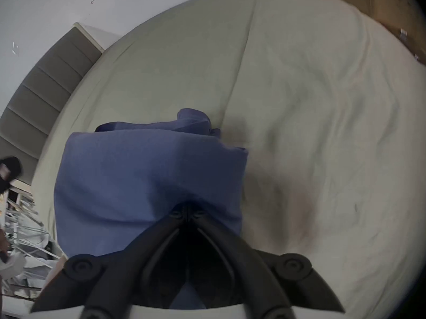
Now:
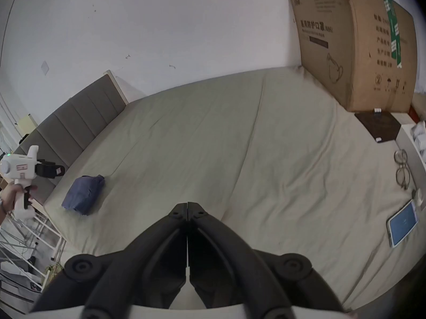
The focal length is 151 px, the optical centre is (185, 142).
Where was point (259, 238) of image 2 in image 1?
[309, 202]
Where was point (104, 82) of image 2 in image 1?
[73, 36]
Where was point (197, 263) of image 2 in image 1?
on the gripper
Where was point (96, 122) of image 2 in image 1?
[70, 79]
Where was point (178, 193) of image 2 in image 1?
[136, 121]
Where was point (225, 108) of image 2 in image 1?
[210, 11]
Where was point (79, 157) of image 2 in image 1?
[57, 121]
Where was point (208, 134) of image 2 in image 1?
[186, 37]
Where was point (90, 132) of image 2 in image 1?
[64, 91]
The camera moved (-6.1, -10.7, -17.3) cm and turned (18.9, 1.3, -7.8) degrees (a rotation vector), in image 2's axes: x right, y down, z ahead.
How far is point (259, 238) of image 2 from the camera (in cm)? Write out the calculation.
Same point in image 1: (309, 202)
Lens distortion: too large to triangulate
Estimated depth: about 23.7 cm
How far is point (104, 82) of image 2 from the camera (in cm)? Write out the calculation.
Same point in image 1: (73, 36)
Lens distortion: too large to triangulate
Estimated depth: about 113.8 cm
